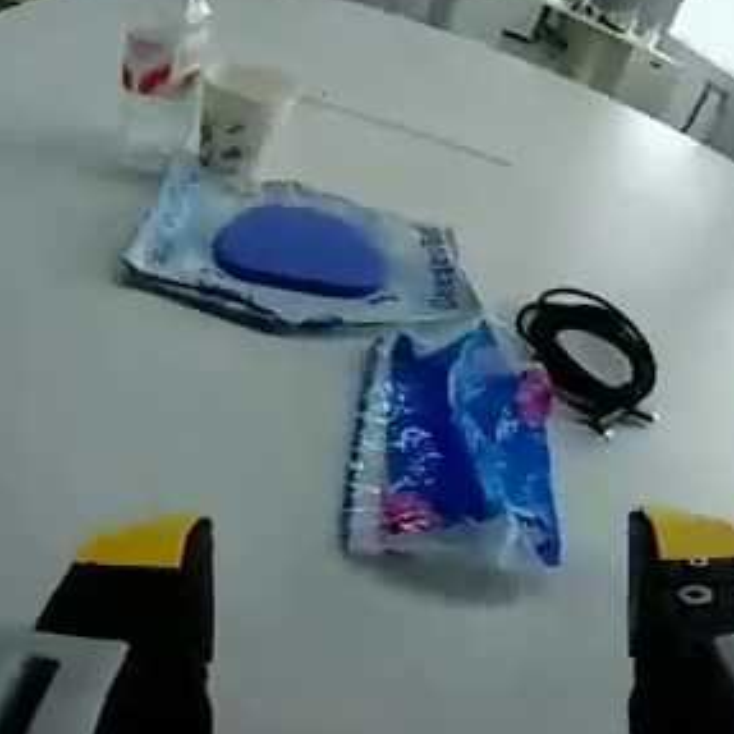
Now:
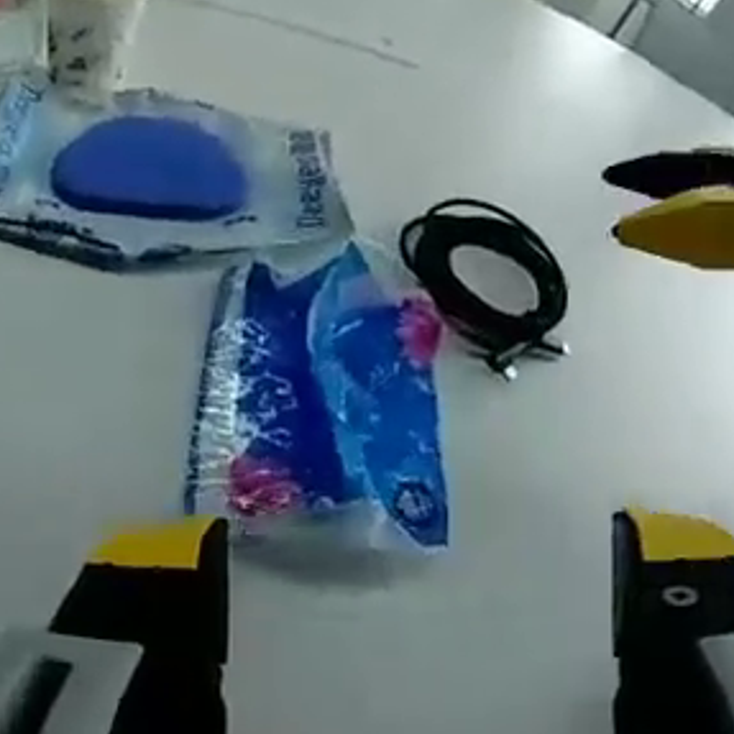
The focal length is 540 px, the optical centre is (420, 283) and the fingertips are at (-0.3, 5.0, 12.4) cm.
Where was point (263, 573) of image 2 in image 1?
[403, 585]
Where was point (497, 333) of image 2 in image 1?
[598, 402]
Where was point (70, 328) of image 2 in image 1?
[238, 378]
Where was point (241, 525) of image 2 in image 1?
[390, 543]
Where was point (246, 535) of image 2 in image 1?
[390, 555]
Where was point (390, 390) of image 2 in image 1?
[512, 442]
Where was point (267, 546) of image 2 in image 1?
[407, 564]
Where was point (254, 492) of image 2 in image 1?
[400, 517]
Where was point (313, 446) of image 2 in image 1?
[451, 483]
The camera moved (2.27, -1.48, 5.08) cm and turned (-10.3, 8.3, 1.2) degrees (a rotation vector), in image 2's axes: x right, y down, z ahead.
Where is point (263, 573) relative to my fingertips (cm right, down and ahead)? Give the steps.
Match in image 1: (403, 585)
Lens distortion: significant, but it mostly cancels in the depth
With the camera's turn undone = (403, 585) rotated by (10.3, -8.3, -1.2) degrees = (333, 472)
Shift in y = 472 - 573 = -101 px
Pixels from centre = 472 - 283 = 189 px
Depth = (focal length * move down - pixels from centre * move ahead) / shift = (540 * (-1.48) - 189 * 5.08) / (-101) = (-799.2 - 960.12) / (-101) = -1759.32 / (-101) = 17.4 cm
Right of the camera ≈ -5.8 cm
Down from the camera ≈ 10.8 cm
Offset = (right, down, depth) - fingertips = (-5.8, 10.8, 17.4) - (-0.3, 5.0, 12.4) = (-5.5, 5.8, 5.0) cm
Between the fingers? no
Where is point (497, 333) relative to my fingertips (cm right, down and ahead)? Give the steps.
Match in image 1: (598, 402)
Lens distortion: too large to triangulate
Estimated depth ≈ 29.0 cm
Right of the camera = (x - centre x) * depth / focal length = (497 - 420) * 29.0 / 540 = 4.1 cm
Down from the camera = (y - centre y) * depth / focal length = (333 - 283) * 29.0 / 540 = 2.7 cm
Offset = (right, down, depth) - fingertips = (4.1, 2.7, 29.0) - (-0.3, 5.0, 12.4) = (4.4, -2.3, 16.6) cm
Between the fingers? no
